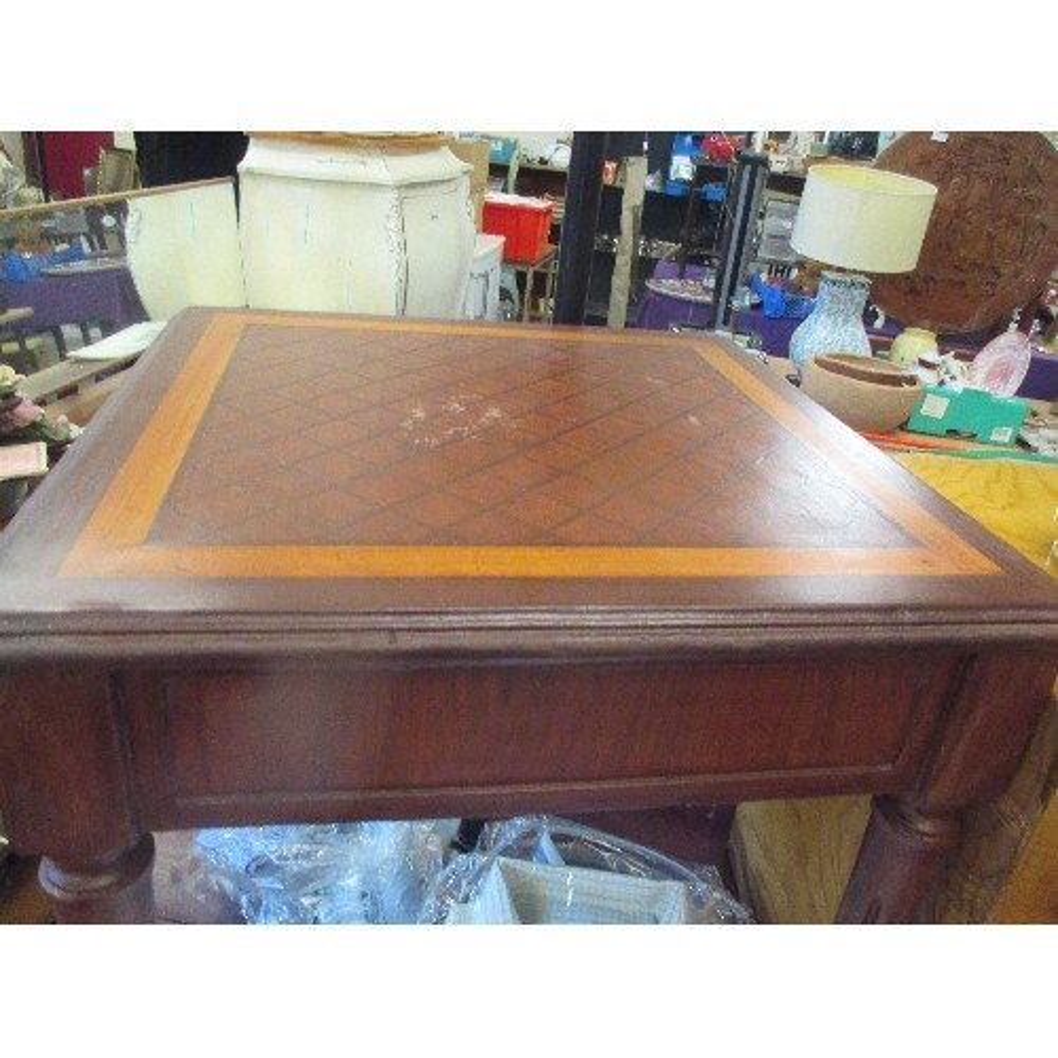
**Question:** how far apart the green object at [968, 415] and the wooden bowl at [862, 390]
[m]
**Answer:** 0.30

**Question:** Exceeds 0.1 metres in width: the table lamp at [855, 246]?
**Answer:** yes

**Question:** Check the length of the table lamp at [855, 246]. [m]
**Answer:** 0.49

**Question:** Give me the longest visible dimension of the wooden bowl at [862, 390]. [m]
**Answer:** 0.23

